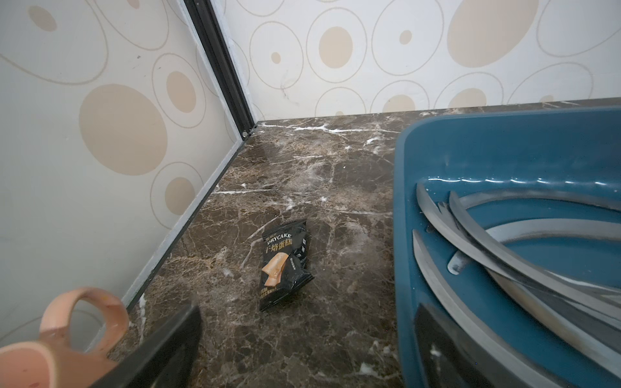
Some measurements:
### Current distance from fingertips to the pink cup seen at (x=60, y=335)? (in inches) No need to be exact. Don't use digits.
six inches

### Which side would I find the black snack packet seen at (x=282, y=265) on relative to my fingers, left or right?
left

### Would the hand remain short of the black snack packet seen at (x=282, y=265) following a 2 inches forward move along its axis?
yes

